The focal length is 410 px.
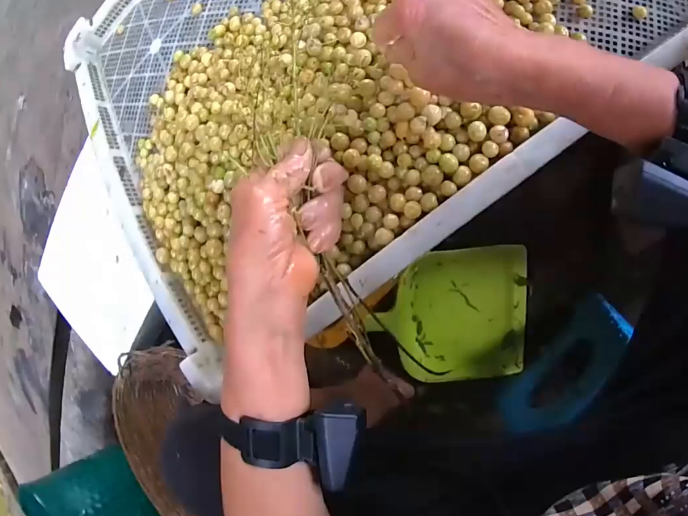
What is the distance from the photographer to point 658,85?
0.15 metres

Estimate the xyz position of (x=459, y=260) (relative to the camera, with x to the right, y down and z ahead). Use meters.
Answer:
(0.196, 0.005, 0.668)

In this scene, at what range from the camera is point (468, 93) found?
0.20 metres

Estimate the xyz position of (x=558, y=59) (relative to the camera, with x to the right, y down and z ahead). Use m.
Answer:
(0.108, -0.105, 0.172)

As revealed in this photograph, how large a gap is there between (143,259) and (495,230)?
1.725 ft

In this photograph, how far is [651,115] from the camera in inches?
6.03

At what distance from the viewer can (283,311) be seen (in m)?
0.26

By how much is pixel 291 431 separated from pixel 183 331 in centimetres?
22.8

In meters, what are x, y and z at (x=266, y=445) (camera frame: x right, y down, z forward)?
(-0.059, 0.125, 0.252)

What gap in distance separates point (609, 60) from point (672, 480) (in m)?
0.25

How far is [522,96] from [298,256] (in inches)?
6.65

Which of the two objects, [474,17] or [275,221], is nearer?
[474,17]

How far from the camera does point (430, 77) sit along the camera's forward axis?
0.713 feet

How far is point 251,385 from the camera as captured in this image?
258 millimetres

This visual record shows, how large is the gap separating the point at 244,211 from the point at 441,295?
0.50 m

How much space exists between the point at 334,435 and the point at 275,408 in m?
0.04

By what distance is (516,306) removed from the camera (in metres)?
0.64

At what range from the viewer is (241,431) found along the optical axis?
25.9cm

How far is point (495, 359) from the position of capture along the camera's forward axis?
2.164 feet
